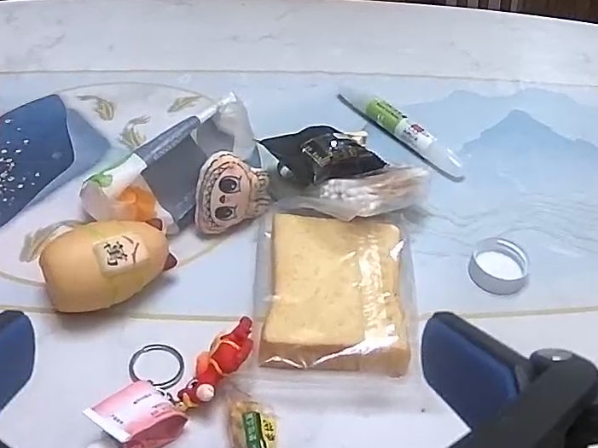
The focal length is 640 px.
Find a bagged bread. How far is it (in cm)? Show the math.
Location: (332, 281)
Opposite edges: (261, 288), (405, 298)
Apparent span = sqrt((405 - 261)**2 + (298 - 288)**2) = 144 px
Real span ~ 8.1 cm
Depth = focal length * real span / apparent span = 640 * 8.1 / 144 = 36.0 cm
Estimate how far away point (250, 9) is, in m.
0.705
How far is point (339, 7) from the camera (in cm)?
71.6
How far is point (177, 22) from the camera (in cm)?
67.7
